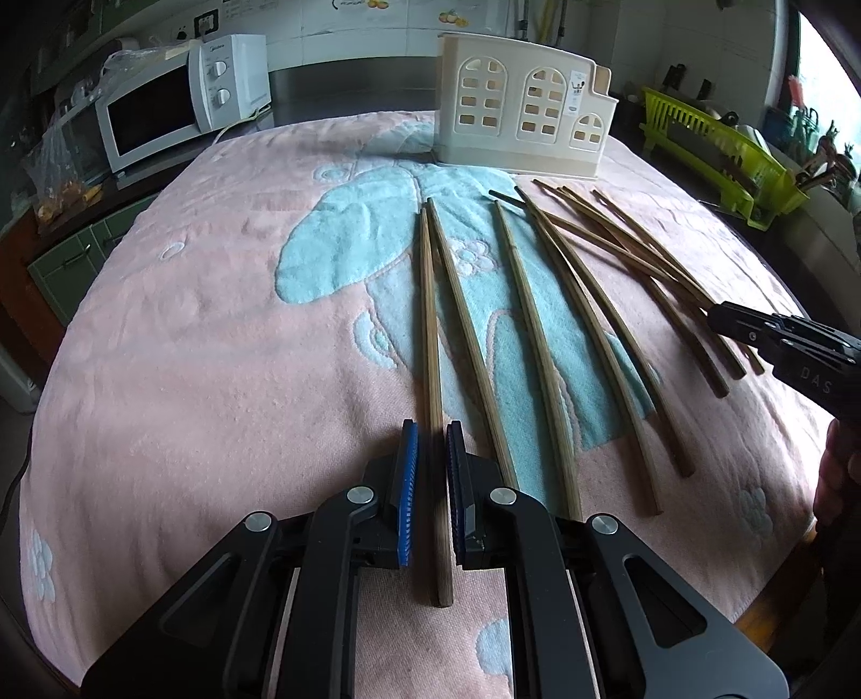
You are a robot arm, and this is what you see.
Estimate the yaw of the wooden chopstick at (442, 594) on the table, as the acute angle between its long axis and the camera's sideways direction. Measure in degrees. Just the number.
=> 88
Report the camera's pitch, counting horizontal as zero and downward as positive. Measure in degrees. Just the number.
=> 52
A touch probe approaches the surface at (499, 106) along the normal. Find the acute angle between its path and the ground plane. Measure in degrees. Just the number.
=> 0
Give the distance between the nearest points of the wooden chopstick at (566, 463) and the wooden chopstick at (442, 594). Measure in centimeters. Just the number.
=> 4.0
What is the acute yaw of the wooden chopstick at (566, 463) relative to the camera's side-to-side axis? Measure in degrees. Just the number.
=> 85
